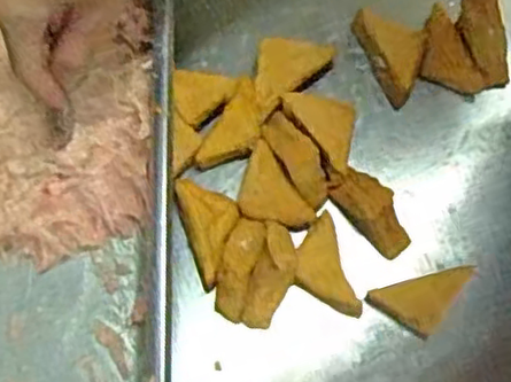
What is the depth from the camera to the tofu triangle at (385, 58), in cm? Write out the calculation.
Opposite edges: (359, 11), (405, 103)
Real size parallel to the image plane ≈ 8.3 cm
Size in the image = √((405 − 359)² + (103 − 11)²) = 103 px
Focal length ≈ 750 px
Depth = focal length × real size / size in the image = 750 × 8.3 / 103 = 60.4 cm
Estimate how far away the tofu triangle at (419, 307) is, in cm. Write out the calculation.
Opposite edges: (366, 302), (473, 269)
Real size parallel to the image plane ≈ 8.6 cm
Size in the image = √((473 − 366)² + (302 − 269)²) = 112 px
Depth = focal length × real size / size in the image = 750 × 8.6 / 112 = 57.6 cm
